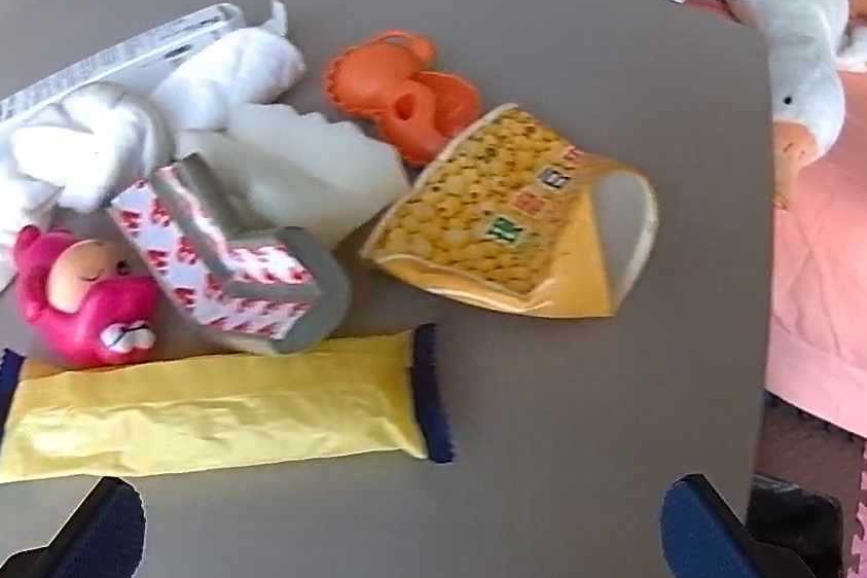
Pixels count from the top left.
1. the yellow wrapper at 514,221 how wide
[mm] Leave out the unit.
85
